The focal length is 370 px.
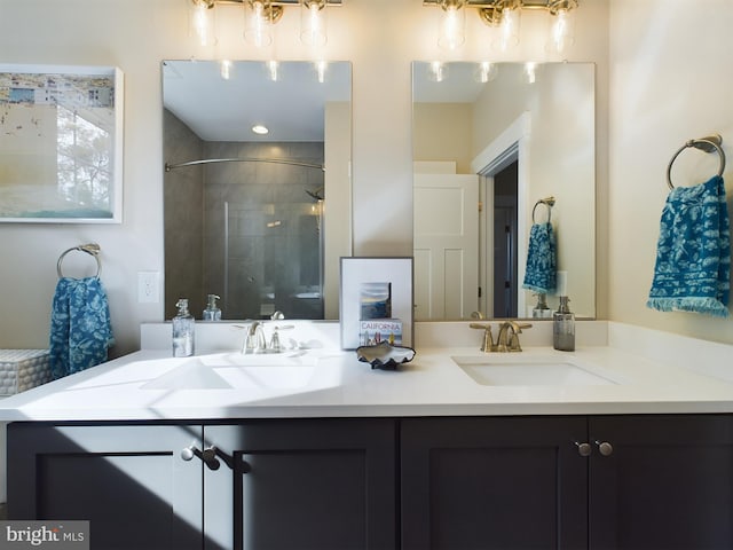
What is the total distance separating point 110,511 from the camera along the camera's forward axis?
885mm

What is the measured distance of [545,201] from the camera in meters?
1.53

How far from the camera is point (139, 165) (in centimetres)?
150

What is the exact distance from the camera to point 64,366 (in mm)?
1404

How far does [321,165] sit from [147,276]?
0.83 metres

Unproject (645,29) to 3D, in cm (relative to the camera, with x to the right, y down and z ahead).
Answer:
(101, -89, 135)

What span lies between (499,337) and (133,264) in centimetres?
149

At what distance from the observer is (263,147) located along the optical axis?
1515 millimetres

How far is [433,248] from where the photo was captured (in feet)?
4.99

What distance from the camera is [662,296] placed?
116cm

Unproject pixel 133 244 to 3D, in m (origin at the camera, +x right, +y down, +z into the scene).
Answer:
(-0.94, -0.12, 1.50)

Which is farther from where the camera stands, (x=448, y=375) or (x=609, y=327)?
(x=609, y=327)

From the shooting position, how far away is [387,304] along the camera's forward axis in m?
1.45

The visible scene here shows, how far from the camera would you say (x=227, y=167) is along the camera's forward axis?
59.3 inches

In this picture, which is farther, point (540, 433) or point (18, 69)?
point (18, 69)

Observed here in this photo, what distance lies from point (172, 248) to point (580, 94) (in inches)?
70.3

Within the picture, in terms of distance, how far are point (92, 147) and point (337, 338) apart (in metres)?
1.23

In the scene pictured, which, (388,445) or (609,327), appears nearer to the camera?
(388,445)

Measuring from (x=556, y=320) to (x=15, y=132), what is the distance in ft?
7.39

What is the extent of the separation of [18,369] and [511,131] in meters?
2.03

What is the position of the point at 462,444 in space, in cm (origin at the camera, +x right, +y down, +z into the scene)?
(23, 41, 90)
